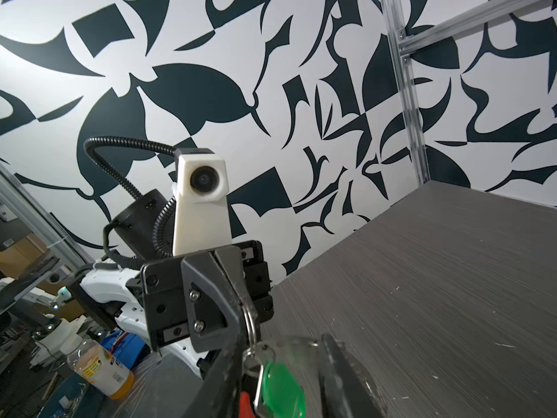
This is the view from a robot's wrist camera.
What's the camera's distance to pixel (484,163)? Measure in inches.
25.1 inches
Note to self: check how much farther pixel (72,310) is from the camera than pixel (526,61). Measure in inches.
21.7 inches
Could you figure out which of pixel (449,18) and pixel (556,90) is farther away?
pixel (449,18)
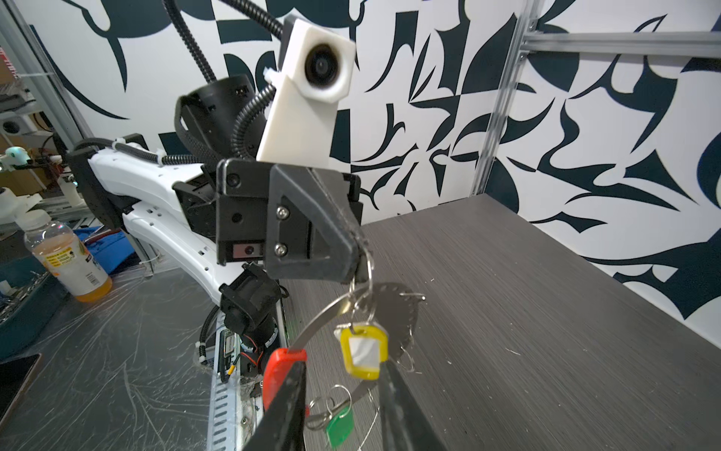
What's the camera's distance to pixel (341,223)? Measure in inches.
4.8 inches
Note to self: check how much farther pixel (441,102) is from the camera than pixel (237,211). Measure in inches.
21.5 inches
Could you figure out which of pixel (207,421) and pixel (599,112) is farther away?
pixel (599,112)
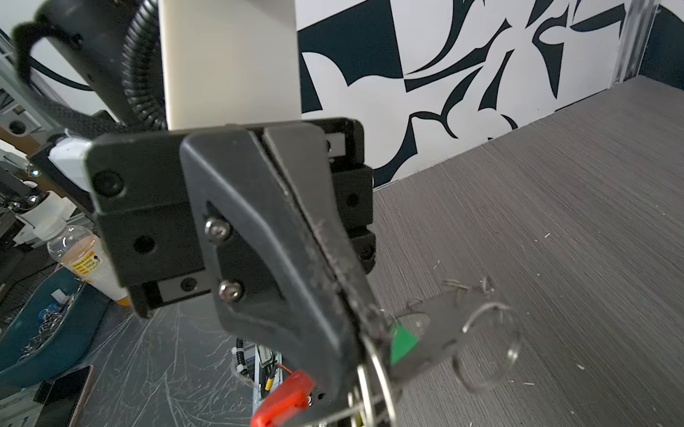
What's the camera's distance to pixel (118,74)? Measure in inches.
6.1 inches
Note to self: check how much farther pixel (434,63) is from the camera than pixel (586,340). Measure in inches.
9.9 inches
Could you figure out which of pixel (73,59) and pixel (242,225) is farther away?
pixel (73,59)
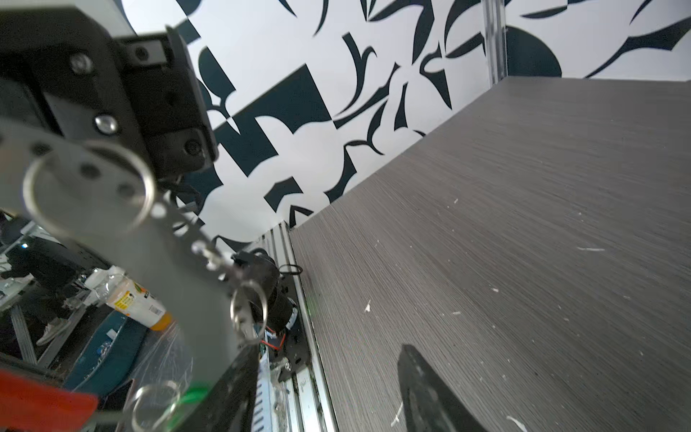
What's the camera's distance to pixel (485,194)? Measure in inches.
16.8 inches
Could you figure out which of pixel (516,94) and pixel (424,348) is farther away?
pixel (516,94)
